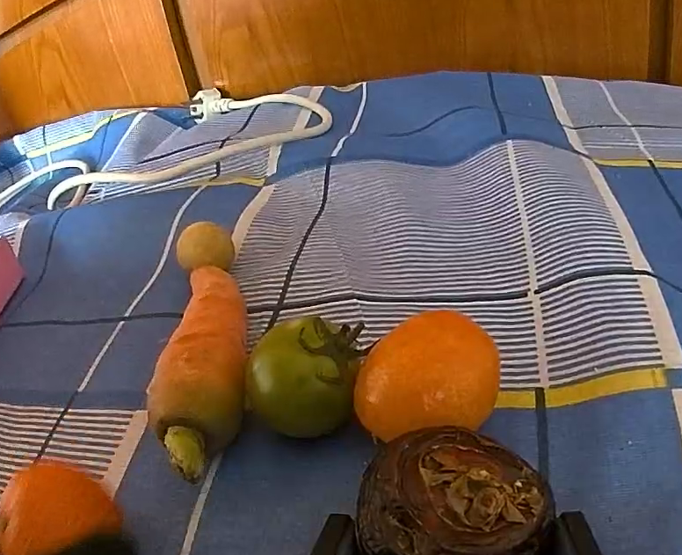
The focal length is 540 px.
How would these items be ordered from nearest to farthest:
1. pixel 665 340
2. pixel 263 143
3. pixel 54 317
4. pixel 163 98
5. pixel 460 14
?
pixel 665 340, pixel 54 317, pixel 263 143, pixel 460 14, pixel 163 98

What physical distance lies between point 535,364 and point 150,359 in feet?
0.455

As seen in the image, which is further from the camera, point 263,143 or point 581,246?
point 263,143

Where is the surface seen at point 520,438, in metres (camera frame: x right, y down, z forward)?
(0.046, 0.041, 0.129)

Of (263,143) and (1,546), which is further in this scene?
(263,143)

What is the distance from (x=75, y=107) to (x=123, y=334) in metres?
0.372

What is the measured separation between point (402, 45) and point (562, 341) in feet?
1.056

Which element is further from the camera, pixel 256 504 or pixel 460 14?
pixel 460 14

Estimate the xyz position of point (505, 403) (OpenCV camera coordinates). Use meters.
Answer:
(0.045, 0.034, 0.140)

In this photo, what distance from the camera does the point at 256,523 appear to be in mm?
127

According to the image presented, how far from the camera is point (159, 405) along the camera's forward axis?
0.457ft

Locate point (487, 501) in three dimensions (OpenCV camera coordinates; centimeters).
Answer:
(2.8, 4.4, 9.7)

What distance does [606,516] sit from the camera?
0.104m

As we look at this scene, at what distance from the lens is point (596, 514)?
105mm

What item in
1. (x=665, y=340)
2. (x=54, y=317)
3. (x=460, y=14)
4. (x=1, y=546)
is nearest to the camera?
(x=1, y=546)

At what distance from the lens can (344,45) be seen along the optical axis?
0.409 meters

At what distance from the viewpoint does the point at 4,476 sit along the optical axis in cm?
16.4

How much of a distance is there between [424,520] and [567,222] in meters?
0.143

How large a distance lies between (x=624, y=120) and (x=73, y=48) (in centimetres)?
47.0

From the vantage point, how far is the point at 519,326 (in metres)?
0.163

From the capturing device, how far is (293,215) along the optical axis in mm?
255

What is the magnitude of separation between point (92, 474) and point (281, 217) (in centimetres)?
14.4

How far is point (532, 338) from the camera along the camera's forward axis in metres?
0.157
